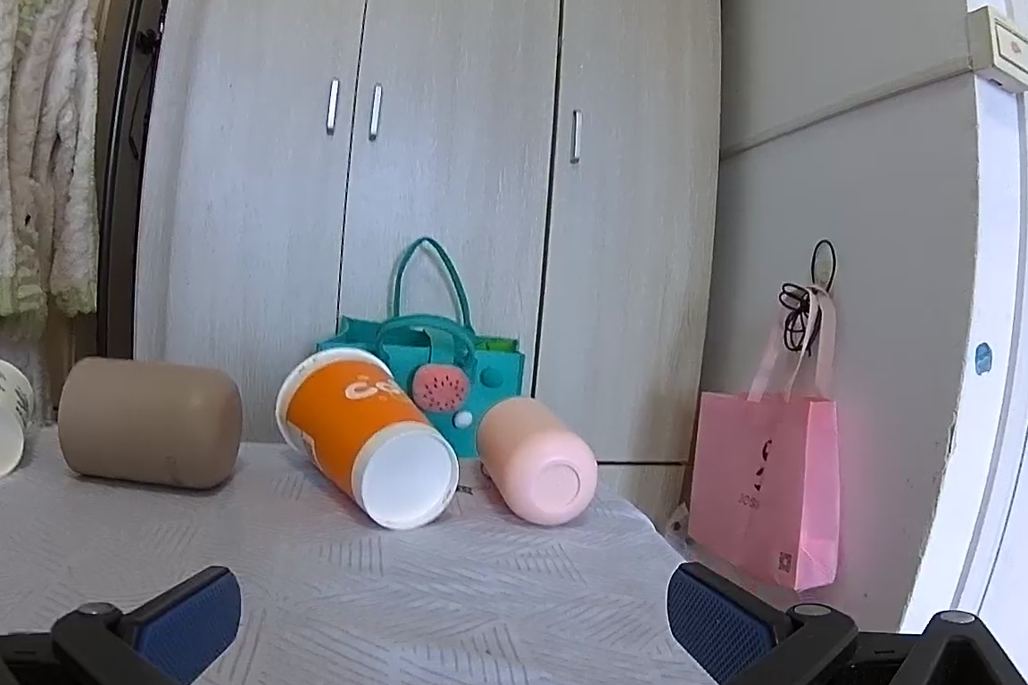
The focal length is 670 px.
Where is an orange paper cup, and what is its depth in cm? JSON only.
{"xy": [342, 408], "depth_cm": 39.5}
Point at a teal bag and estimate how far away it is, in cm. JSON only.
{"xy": [451, 368], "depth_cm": 91.9}
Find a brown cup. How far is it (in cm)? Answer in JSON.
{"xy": [138, 421], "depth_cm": 36.2}
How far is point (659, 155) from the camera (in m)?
1.136
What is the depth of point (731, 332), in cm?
116.5
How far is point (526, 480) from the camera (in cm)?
38.5
